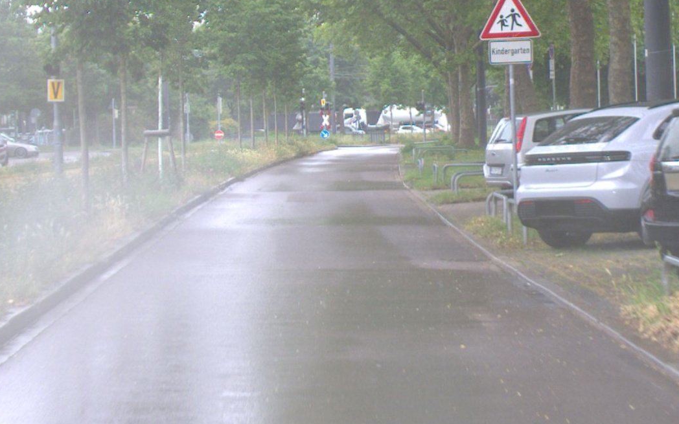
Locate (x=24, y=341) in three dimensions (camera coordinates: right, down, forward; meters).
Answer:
(-2.18, 0.89, 15.37)

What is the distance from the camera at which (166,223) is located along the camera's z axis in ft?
99.2

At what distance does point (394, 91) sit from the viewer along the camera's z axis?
30.7 metres

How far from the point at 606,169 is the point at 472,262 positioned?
1.80 meters

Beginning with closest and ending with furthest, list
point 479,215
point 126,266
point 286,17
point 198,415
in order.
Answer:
1. point 198,415
2. point 126,266
3. point 479,215
4. point 286,17

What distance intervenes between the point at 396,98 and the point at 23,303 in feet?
47.9

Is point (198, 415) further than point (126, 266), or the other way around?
point (126, 266)

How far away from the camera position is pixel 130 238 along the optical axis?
26.6 m

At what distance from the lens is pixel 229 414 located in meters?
11.6

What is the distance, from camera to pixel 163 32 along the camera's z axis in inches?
1487

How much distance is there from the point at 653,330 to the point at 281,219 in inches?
596

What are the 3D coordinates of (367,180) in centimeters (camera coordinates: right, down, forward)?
(38, -44, 3072)

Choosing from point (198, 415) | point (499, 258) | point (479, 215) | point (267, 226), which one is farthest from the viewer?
point (479, 215)

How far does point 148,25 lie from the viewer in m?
37.8

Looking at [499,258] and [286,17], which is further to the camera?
[286,17]

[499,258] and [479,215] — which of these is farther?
[479,215]

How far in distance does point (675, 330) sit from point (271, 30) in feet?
197

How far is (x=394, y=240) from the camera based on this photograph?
30.7 metres

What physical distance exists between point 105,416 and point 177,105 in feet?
115

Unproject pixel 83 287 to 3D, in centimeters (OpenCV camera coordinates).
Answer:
(-224, 65, 1948)

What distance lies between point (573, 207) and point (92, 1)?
8959mm

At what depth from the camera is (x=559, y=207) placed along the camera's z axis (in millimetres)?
24681

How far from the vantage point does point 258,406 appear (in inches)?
479
